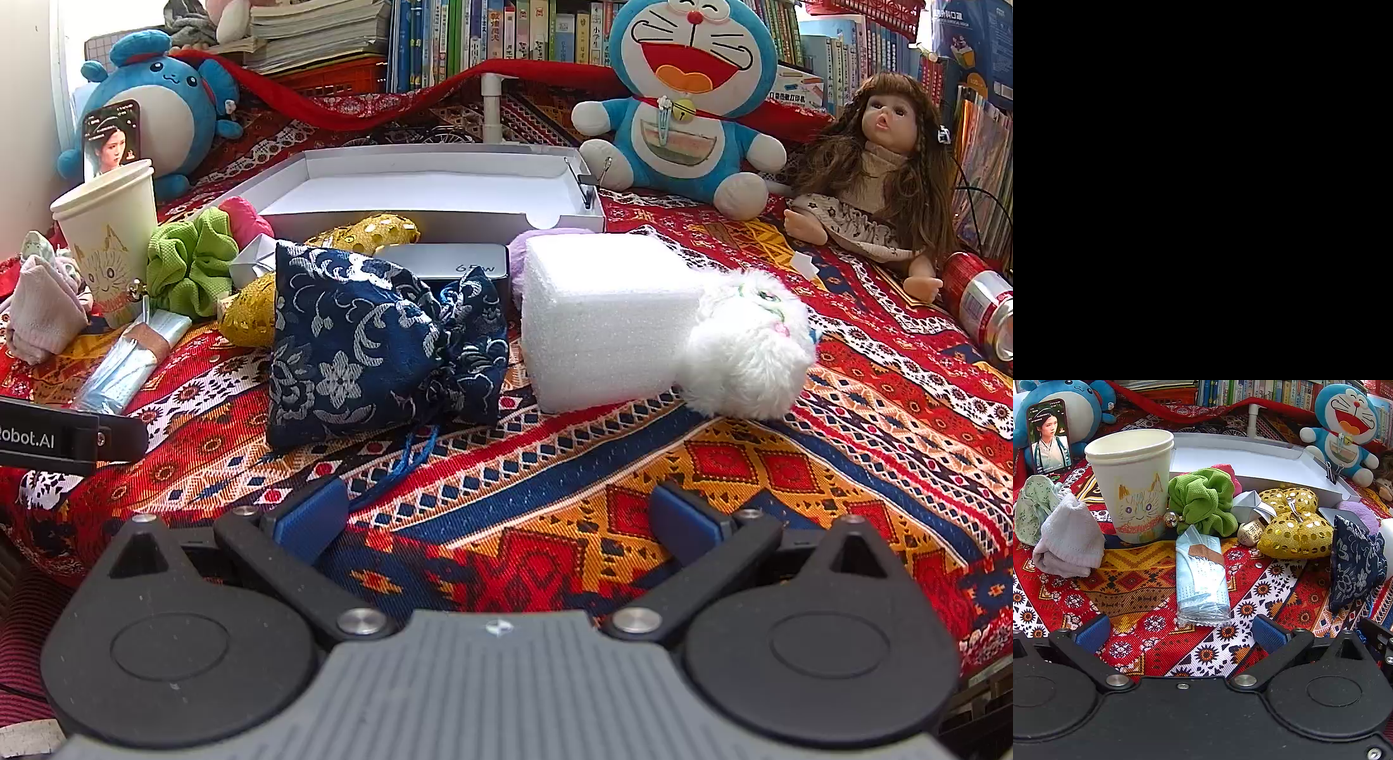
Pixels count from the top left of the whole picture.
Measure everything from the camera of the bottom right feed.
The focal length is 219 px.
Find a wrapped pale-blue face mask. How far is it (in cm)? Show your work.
Pixel: (1202, 579)
Opposite edges: (1176, 576), (1225, 575)
Apparent size = √((1225 − 1176)² + (576 − 575)²) = 49 px
True size ≈ 3.9 cm
Distance = focal length × true size / apparent size = 219 × 3.9 / 49 = 17.4 cm
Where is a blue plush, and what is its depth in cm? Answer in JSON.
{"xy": [1073, 406], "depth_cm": 31.5}
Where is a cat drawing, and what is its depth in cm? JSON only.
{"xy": [1139, 507], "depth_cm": 17.9}
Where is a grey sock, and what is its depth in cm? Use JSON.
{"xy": [1068, 542], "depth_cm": 15.2}
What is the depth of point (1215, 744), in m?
0.036
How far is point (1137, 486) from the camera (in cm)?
16.1
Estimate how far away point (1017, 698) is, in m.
0.040
